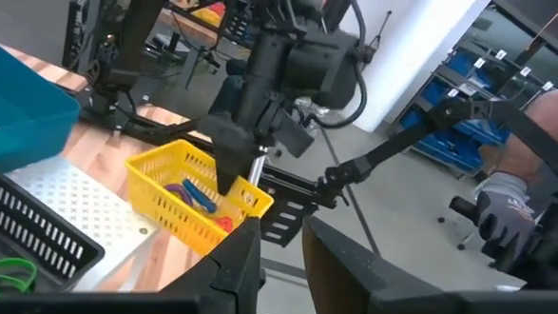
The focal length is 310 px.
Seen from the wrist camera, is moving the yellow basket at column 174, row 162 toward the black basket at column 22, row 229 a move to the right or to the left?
left

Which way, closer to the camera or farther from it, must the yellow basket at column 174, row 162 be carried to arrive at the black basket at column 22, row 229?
closer

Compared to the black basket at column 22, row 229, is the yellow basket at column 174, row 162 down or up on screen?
up

